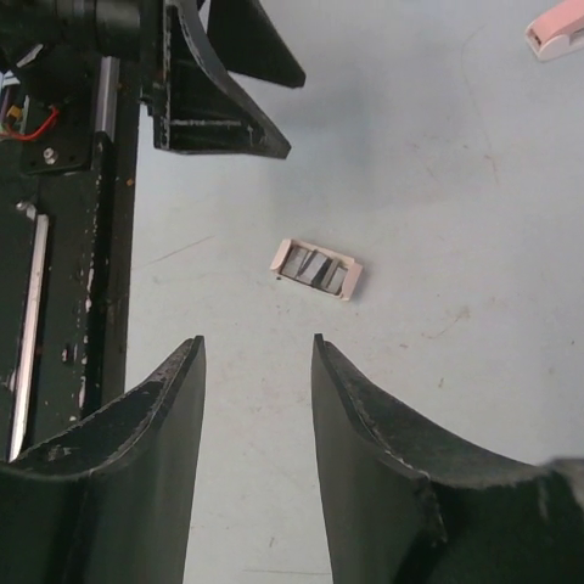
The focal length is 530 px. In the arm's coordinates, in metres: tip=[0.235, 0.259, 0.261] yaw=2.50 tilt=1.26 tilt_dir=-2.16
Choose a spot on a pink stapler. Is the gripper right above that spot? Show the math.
Pink stapler: pixel (567, 29)
Going straight down, the gripper lands at: (312, 435)
Offset right in the picture ≈ 0.220 m
Offset up in the picture ≈ 0.313 m
Picture right, in the arm's axes = (cos(yaw), sin(yaw)) = (cos(2.50), sin(2.50)) = (-0.801, 0.598)
Picture up, in the arm's axes = (-sin(yaw), cos(yaw)) = (-0.598, -0.801)
Move = offset right * picture right + offset up * picture up = 0.220 * (-0.801, 0.598) + 0.313 * (-0.598, -0.801) = (-0.363, -0.119) m
Goal = tip + move = (0.235, 0.259) + (-0.363, -0.119) = (-0.128, 0.140) m
Length of the move = sqrt((-0.363)^2 + (-0.119)^2) = 0.382 m
Lined up (within 0.02 m)? 0.382 >= 0.02, so no
